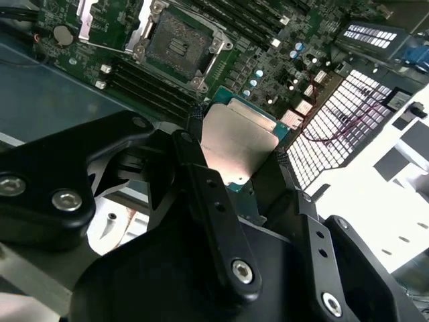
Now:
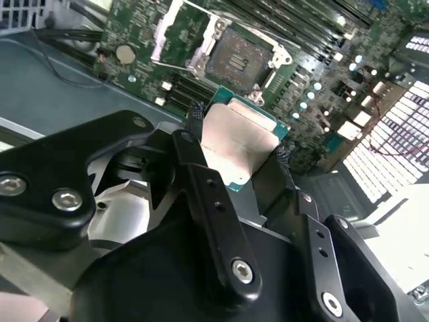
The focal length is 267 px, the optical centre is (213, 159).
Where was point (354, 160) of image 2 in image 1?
[295, 149]
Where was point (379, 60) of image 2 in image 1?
[321, 49]
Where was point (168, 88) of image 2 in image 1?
[107, 71]
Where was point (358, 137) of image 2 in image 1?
[301, 126]
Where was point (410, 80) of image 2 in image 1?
[348, 68]
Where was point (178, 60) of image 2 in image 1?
[118, 43]
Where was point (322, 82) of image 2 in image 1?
[265, 69]
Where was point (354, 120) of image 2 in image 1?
[297, 109]
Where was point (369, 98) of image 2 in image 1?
[311, 87]
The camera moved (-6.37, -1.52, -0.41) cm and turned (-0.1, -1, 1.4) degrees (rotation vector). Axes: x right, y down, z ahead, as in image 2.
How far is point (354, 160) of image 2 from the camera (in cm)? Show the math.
Same point in image 1: (295, 149)
Lens distortion: small
Without the rotation = (295, 149) rotated by (0.1, 1, -1.4) degrees = (300, 146)
Parallax in x = 300 - 354 = -54 px
Pixels from centre = 300 - 213 = 87 px
Depth = (focal length · move right - pixels from centre · move ahead) / parallax = (267 · (-6.37) - 87 · (-0.41)) / (-54) = (-1700.79 - (-35.67)) / (-54) = -1665.12 / (-54) = 30.8 cm
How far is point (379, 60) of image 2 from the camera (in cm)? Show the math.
Same point in image 1: (321, 49)
Lens distortion: small
Without the rotation = (321, 49) rotated by (0.1, 1, -1.4) degrees = (324, 45)
Parallax in x = 324 - 379 = -55 px
Pixels from centre = 324 - 213 = 111 px
Depth = (focal length · move right - pixels from centre · move ahead) / parallax = (267 · (-6.37) - 111 · (-0.41)) / (-55) = (-1700.79 - (-45.51)) / (-55) = -1655.28 / (-55) = 30.1 cm
